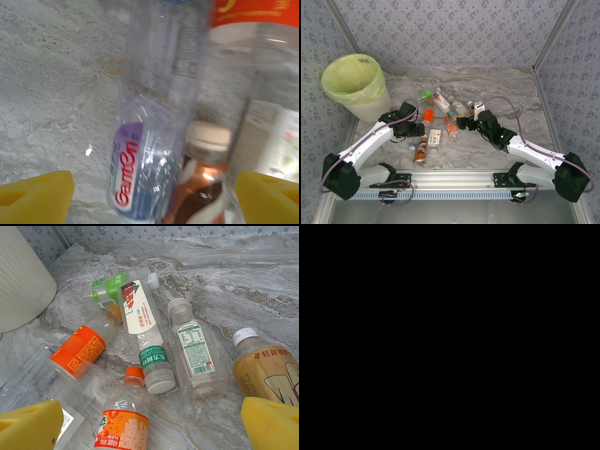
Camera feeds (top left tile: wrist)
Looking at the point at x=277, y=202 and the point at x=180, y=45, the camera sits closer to the point at x=277, y=202.
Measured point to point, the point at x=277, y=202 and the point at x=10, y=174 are 0.20 m apart.
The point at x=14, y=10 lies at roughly 0.14 m from the camera.
